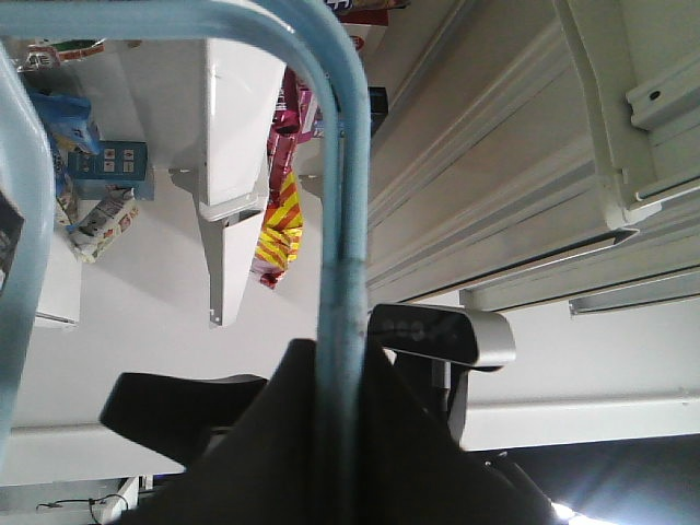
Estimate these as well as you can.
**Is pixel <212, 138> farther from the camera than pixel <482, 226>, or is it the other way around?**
Pixel <482, 226>

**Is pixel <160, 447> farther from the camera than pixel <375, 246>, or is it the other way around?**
Pixel <375, 246>

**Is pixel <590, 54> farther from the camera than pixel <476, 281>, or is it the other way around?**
Pixel <476, 281>

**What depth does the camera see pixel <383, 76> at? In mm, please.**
845 mm

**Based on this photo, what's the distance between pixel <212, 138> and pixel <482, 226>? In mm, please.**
452 mm

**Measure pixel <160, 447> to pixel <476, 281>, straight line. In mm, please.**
466 mm

